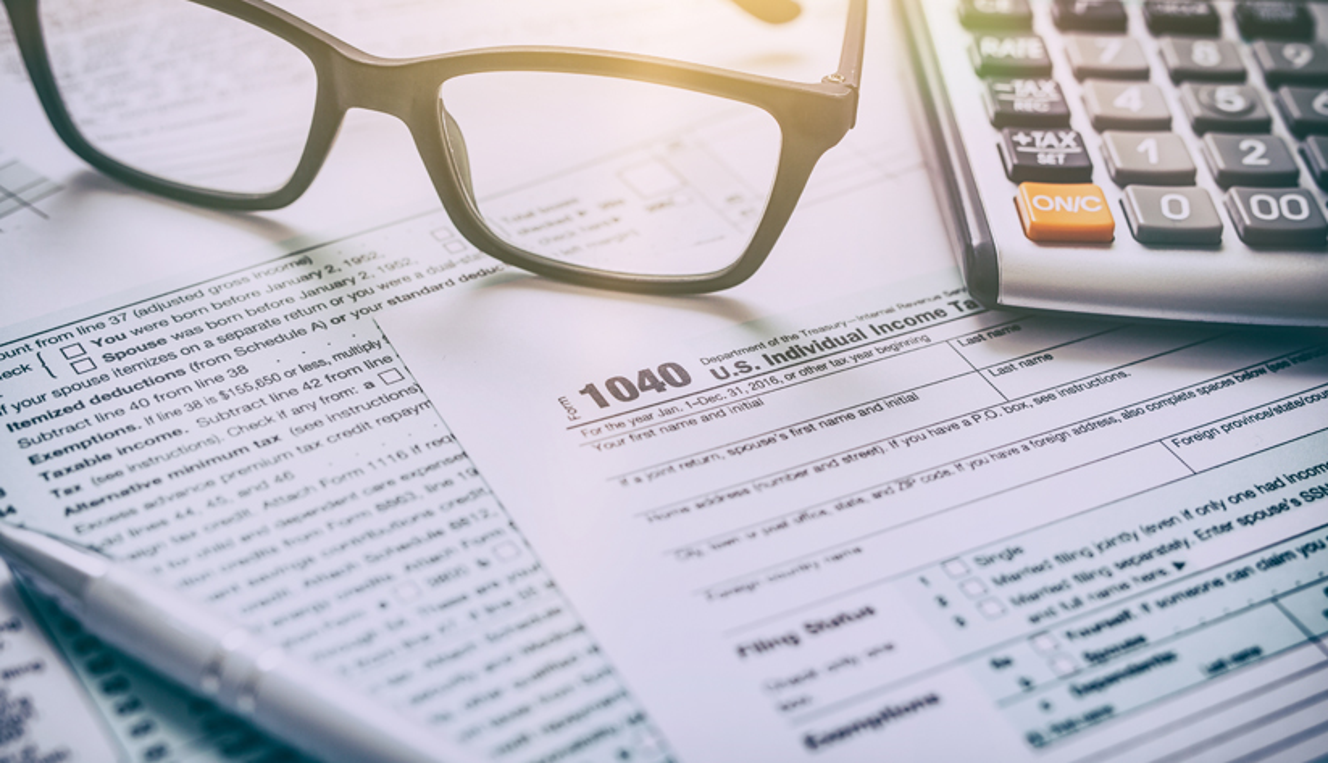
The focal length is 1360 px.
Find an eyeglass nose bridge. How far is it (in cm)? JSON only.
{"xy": [373, 84], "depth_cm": 19.0}
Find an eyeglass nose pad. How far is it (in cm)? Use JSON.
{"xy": [457, 149], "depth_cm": 19.9}
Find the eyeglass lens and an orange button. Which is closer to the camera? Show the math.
Eyeglass lens: at (612, 168), depth ≈ 21.6 cm
Orange button: at (1065, 212), depth ≈ 18.9 cm
Compare the depths: 18.9 < 21.6
Closer: orange button
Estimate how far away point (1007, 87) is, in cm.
20.7
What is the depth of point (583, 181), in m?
0.213
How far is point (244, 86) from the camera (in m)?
0.230
